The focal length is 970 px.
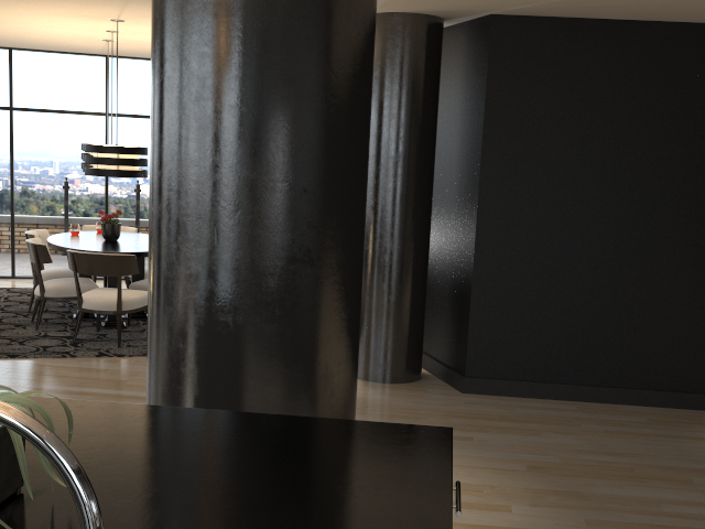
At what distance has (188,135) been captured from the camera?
3314 mm

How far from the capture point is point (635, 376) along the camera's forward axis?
279 inches

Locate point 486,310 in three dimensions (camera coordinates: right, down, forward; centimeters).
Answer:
(99, 34, 715)

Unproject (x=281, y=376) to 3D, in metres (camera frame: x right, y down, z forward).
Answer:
(-0.26, 0.40, 3.48)

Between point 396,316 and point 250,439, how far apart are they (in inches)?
205

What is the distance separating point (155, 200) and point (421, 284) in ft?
13.9

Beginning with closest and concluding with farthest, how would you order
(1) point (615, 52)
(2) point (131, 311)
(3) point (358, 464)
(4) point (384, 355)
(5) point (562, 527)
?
(3) point (358, 464) → (5) point (562, 527) → (1) point (615, 52) → (4) point (384, 355) → (2) point (131, 311)

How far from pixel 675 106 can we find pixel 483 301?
192 cm

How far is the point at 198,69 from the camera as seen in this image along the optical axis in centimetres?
329

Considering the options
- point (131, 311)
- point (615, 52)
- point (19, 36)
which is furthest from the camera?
point (19, 36)

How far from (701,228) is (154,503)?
19.5 ft

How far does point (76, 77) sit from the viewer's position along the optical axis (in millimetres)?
11940

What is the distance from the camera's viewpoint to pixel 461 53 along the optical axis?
7437 mm

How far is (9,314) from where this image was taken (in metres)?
9.45

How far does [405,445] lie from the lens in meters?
2.20

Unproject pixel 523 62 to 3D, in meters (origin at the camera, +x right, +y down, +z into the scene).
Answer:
(1.21, -1.42, 6.94)

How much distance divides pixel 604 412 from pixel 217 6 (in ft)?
15.2

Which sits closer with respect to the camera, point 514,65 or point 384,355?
point 514,65

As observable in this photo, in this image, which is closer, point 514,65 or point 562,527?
point 562,527

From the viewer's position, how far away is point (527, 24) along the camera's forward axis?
22.7 feet

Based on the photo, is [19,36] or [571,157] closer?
[571,157]

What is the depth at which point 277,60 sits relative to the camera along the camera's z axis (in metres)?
3.33

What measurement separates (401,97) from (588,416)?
8.71ft
